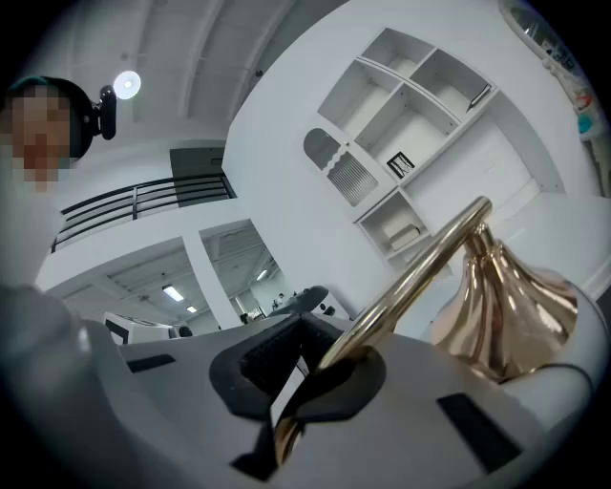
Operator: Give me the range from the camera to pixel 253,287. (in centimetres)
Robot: 541.2 centimetres
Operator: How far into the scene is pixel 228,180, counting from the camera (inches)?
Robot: 92.9 inches
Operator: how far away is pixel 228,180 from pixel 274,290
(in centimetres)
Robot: 422.8 centimetres
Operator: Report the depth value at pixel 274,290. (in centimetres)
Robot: 533.6 centimetres
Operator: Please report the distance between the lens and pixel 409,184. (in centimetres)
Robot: 69.3 centimetres
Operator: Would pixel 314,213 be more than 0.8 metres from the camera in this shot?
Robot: yes
